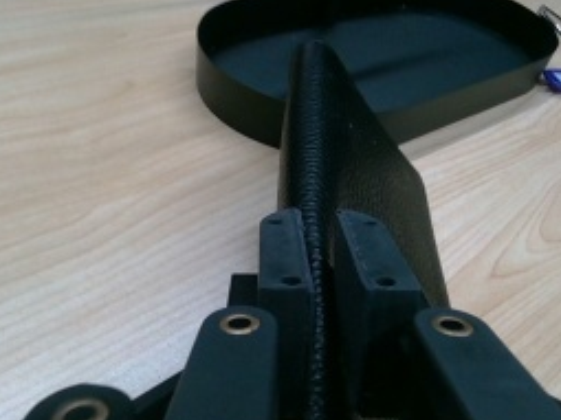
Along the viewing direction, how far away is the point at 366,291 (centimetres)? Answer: ~7.8 centimetres
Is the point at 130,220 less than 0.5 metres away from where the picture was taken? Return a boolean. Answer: true
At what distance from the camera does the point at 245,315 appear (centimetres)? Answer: ~7.4 centimetres
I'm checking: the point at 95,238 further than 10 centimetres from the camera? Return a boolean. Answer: true
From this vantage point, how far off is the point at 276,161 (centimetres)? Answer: ~26.2 centimetres
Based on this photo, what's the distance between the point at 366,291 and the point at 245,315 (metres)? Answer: ~0.020 metres
